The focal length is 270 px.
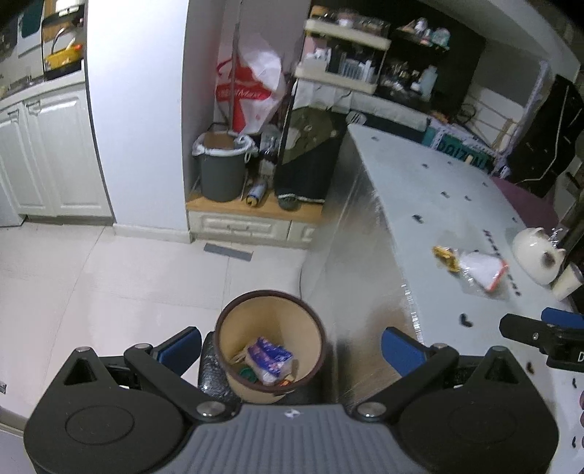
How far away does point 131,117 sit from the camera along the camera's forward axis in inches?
31.16

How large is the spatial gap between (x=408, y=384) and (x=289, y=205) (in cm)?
118.3

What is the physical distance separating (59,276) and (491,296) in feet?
5.498

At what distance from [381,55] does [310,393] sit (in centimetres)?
119.7

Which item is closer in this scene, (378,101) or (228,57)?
(378,101)

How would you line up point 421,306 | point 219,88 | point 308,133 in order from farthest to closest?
point 219,88, point 308,133, point 421,306

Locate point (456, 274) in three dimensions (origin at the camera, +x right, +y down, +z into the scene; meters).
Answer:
(0.310, 0.013, 0.449)

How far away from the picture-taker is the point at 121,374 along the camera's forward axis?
8.2cm

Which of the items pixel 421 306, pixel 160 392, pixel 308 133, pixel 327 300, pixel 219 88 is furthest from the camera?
pixel 219 88

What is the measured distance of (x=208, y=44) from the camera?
0.827 metres

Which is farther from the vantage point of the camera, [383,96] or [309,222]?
[309,222]

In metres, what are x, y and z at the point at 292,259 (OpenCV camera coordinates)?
(0.003, -0.037, 1.355)

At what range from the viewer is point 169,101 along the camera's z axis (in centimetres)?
76.6

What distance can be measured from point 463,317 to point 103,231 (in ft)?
5.249

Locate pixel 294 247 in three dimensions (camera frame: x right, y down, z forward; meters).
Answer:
(0.012, -0.097, 1.392)

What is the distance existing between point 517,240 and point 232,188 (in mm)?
1086

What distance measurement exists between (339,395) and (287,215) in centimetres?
83.3

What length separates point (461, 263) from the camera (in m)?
0.459

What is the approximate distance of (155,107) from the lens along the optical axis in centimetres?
77.6

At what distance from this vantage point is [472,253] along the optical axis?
47.0 cm

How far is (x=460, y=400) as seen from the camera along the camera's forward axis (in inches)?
2.18

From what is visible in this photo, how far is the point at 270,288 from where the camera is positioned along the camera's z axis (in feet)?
4.021
